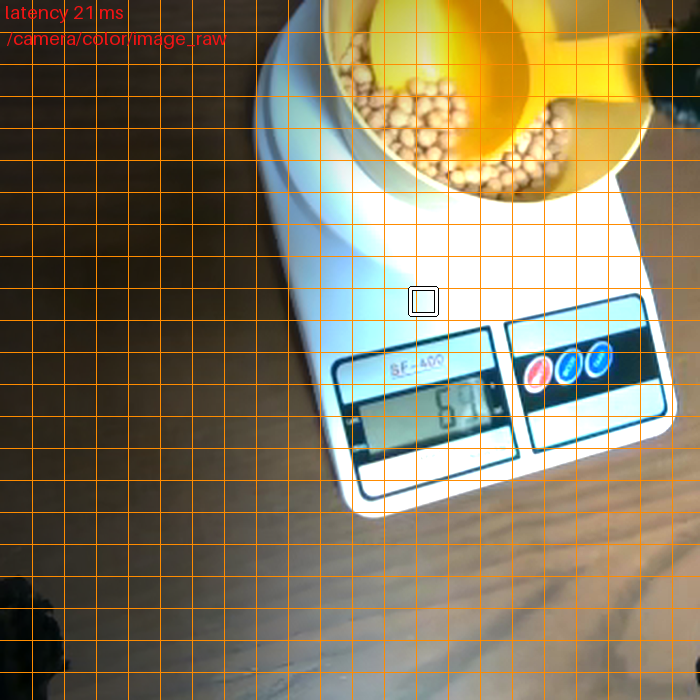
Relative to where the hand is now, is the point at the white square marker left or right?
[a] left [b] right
[b] right
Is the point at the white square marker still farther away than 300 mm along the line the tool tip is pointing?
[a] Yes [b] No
[b] No
